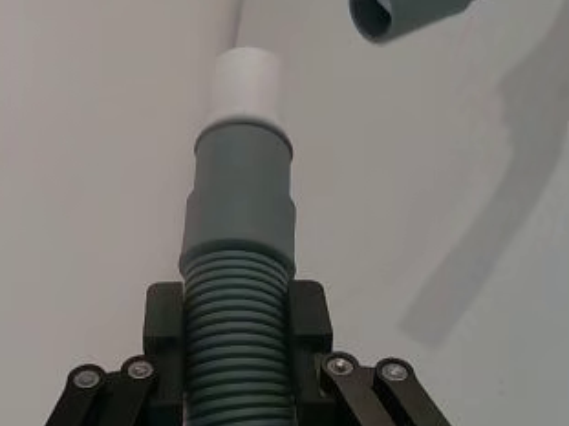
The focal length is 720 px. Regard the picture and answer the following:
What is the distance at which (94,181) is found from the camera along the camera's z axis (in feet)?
1.76

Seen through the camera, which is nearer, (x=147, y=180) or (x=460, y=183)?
(x=460, y=183)

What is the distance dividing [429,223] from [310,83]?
0.22 m

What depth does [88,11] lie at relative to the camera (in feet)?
1.96

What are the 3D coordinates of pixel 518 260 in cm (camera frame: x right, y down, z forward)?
(10.5, 2.2, 33.7)

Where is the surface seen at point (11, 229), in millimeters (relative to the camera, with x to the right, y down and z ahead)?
(-181, 11, 463)

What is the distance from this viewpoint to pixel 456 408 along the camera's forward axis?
30.5 centimetres

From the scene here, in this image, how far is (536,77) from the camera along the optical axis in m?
0.41

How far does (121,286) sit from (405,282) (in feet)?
0.76

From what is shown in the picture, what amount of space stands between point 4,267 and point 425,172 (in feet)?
0.87

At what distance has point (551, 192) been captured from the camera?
1.157ft

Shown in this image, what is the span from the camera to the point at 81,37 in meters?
0.58

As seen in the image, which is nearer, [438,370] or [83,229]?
[438,370]

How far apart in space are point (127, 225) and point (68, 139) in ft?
0.26

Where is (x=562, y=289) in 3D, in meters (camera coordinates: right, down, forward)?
(0.116, 0.032, 0.314)

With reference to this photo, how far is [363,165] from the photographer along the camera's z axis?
0.46m

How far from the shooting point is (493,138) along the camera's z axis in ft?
1.32

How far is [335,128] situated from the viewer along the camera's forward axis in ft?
1.66

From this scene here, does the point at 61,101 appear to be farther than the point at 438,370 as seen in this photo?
Yes

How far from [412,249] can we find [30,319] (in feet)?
0.79

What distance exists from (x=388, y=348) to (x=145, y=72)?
1.227 ft
